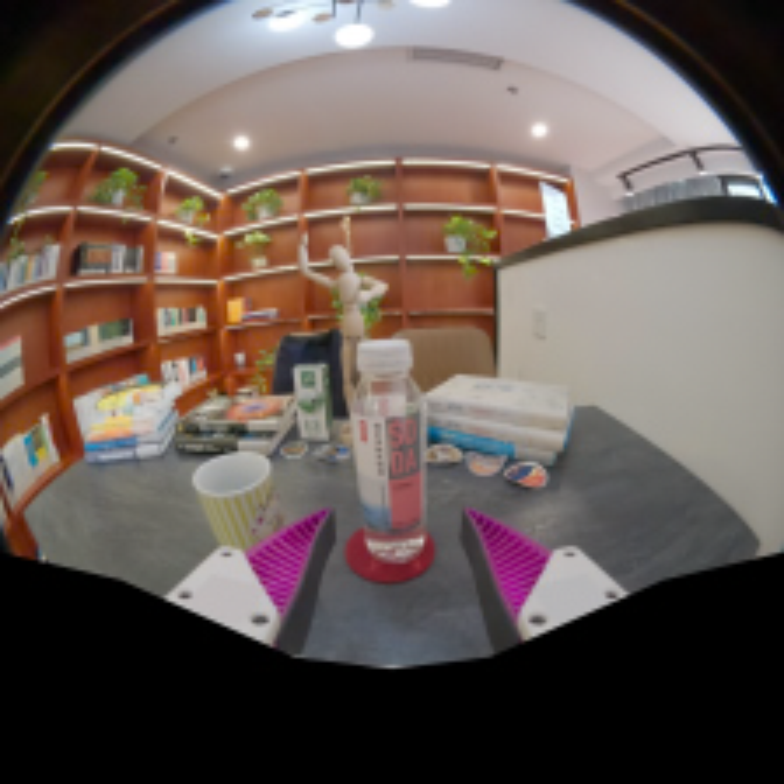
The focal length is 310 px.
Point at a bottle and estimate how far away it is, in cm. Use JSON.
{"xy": [386, 411], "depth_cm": 19.7}
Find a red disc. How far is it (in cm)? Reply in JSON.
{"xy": [358, 554], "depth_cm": 25.8}
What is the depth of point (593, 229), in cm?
49.3
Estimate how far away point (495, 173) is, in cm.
197.8
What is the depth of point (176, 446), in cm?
45.9
